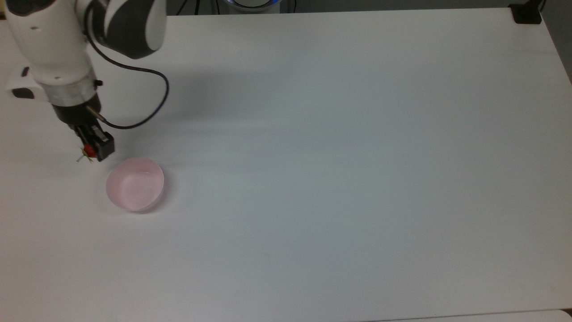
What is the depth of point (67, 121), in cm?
67.6
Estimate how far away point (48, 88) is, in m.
0.602
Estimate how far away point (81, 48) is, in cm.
59.0
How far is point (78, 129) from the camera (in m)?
0.711
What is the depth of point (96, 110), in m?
0.694
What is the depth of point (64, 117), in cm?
66.9
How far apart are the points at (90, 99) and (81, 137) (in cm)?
15.2
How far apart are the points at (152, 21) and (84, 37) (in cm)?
11.9
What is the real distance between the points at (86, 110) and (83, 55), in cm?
10.4
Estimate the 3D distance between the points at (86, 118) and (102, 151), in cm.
7.7
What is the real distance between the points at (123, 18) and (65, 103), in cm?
17.2
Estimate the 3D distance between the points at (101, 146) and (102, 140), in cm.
1.3
